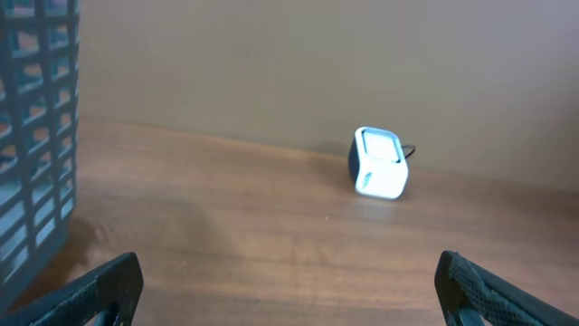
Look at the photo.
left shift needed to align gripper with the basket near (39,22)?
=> Yes.
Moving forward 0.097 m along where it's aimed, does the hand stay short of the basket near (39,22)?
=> Yes.
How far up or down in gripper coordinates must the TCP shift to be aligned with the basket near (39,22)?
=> 0.072 m up.
